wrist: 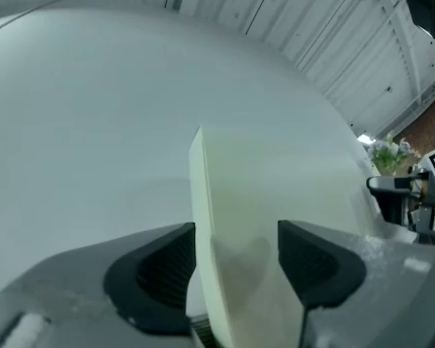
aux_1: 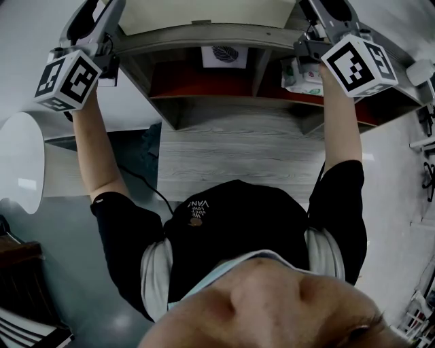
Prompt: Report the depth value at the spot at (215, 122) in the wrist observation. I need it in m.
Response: 0.312 m.

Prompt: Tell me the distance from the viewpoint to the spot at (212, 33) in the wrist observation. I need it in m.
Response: 0.656 m.

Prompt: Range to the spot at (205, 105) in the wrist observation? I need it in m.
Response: 0.327 m.

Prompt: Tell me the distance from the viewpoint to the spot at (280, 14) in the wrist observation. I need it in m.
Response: 0.814 m.

